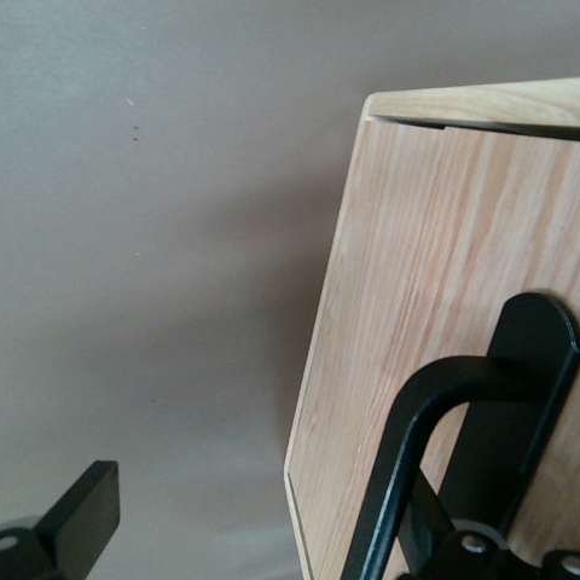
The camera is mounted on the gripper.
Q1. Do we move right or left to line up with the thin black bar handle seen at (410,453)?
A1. Right.

